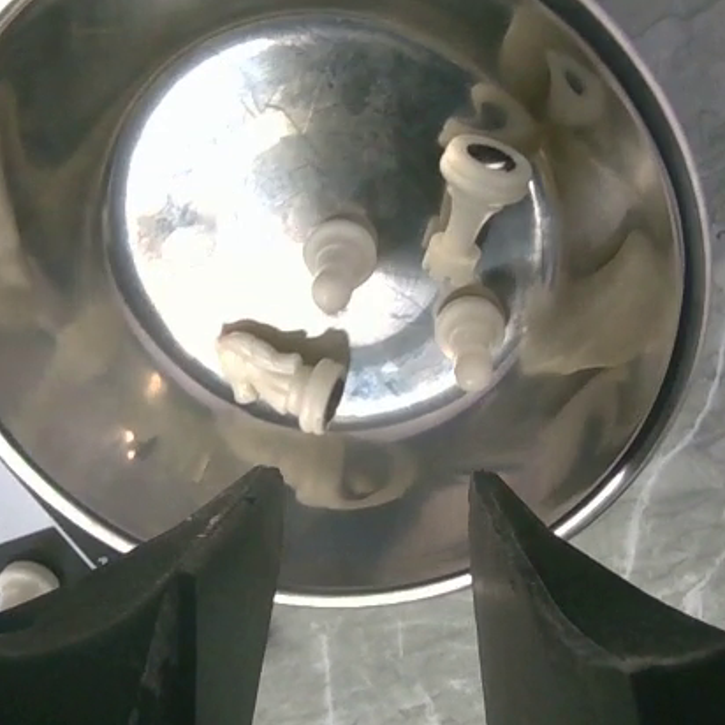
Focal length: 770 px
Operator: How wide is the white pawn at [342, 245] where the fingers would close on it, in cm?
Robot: 1.5 centimeters
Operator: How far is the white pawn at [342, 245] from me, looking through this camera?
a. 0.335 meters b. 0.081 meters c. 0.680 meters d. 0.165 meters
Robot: d
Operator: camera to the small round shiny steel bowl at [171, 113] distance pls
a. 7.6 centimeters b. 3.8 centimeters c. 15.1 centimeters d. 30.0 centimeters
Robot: c
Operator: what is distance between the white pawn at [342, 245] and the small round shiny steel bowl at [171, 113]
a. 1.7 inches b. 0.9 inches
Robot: a
